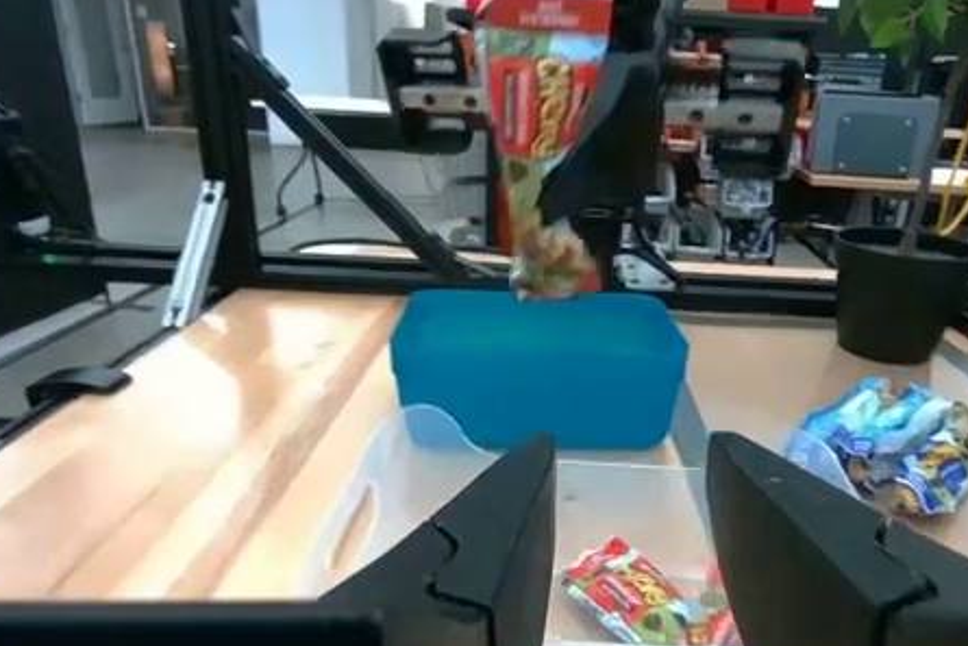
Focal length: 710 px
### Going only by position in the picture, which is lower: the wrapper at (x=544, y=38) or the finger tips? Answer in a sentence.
In the picture, the finger tips appear lower than the wrapper at (x=544, y=38).

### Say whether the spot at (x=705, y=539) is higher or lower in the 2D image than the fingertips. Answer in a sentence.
In the 2D image, the spot at (x=705, y=539) appears lower than the fingertips.

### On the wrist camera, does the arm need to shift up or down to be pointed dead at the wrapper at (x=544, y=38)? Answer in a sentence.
The answer is up.

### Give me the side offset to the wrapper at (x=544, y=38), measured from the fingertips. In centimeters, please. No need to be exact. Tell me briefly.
2 centimetres to the left.

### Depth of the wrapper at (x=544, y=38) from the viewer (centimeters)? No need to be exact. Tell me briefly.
About 23 centimetres from the camera.

